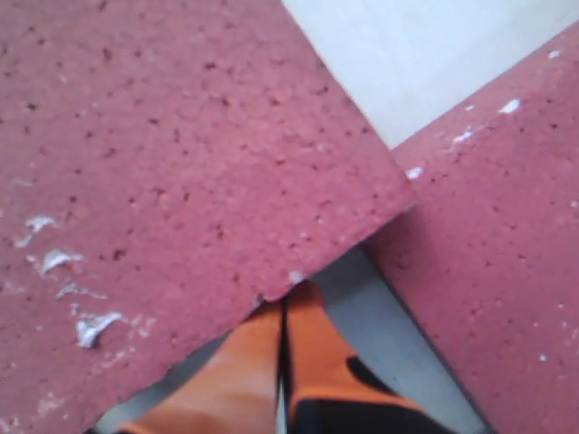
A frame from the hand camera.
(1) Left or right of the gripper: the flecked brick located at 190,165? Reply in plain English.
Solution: That's left.
